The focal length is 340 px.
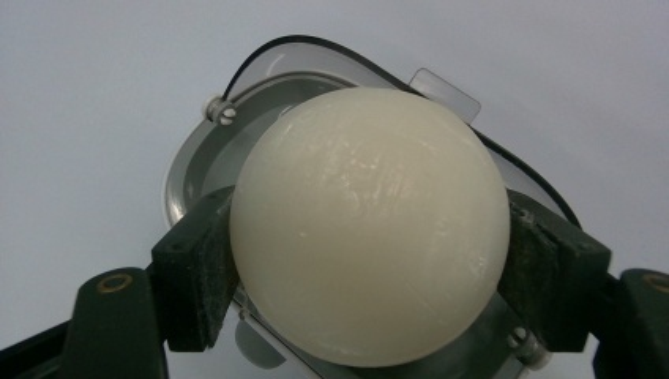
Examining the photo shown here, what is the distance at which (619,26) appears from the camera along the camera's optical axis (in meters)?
0.15

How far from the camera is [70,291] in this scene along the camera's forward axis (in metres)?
0.17

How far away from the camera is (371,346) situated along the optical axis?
2.85 inches

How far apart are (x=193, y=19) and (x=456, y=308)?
0.19 m

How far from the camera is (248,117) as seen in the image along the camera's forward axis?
0.12 m

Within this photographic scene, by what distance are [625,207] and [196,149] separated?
0.560 feet

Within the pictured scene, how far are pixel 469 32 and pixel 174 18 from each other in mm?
155

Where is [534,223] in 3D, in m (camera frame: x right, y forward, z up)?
(0.045, 0.076, -0.008)

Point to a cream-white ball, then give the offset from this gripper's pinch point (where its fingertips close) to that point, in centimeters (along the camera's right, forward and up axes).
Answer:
(368,226), offset (-0.2, -4.2, -0.1)

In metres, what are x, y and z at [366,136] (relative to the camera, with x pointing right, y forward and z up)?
(0.007, 0.074, 0.011)

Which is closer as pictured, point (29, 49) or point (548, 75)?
point (548, 75)

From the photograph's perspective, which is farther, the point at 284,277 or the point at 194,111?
the point at 194,111

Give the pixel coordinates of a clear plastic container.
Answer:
[261, 87]

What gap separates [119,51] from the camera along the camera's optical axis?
18.7 centimetres

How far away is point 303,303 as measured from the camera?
0.07 meters

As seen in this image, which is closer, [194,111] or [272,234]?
[272,234]

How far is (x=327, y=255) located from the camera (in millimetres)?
72

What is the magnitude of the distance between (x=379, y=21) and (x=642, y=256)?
0.15 m

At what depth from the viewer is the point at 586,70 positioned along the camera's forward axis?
15.2 cm
